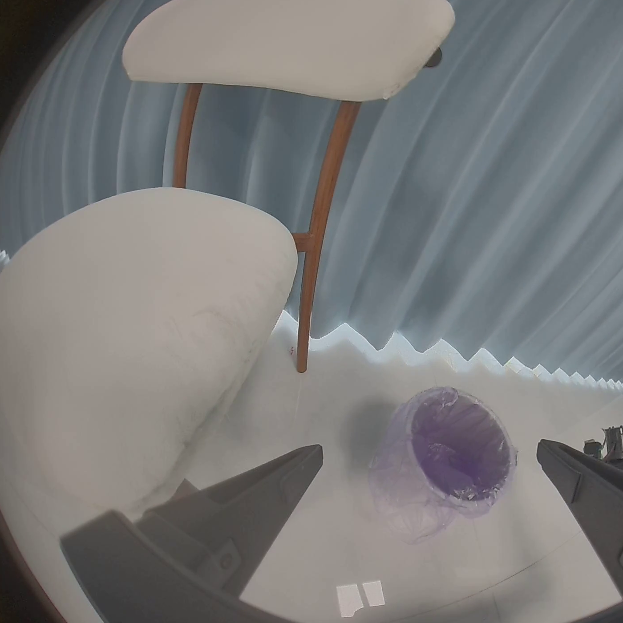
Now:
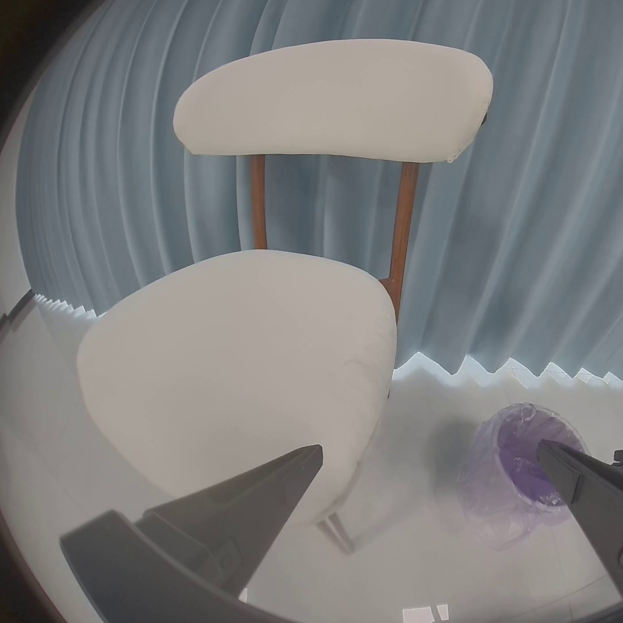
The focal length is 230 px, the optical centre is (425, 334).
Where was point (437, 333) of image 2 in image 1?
[365, 304]
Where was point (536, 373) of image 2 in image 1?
[467, 357]
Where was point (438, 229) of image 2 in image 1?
[378, 190]
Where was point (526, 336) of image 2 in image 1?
[460, 318]
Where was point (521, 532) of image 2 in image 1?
[434, 525]
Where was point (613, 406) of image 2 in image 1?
[541, 398]
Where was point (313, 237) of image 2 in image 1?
[241, 183]
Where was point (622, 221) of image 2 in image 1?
[574, 217]
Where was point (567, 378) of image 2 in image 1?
[497, 366]
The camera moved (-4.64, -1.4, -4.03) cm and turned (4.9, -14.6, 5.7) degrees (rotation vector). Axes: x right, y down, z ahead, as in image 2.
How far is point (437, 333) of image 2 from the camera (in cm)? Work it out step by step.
Same point in image 1: (365, 304)
Lens distortion: small
Without the rotation = (365, 304) rotated by (-4.9, 14.6, -5.7) degrees = (423, 328)
Parallax in x = 423 - 437 = -14 px
Pixels from centre = 423 - 425 = -2 px
Depth = (focal length × move right - pixels from centre × move ahead) / parallax = (230 × (-4.64) - (-2) × (-4.03)) / (-14) = (-1067.2 - 8.06) / (-14) = -1075.26 / (-14) = 76.8 cm
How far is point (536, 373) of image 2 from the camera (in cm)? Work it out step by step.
Same point in image 1: (467, 357)
Lens distortion: too large to triangulate
Depth ≈ 86.2 cm
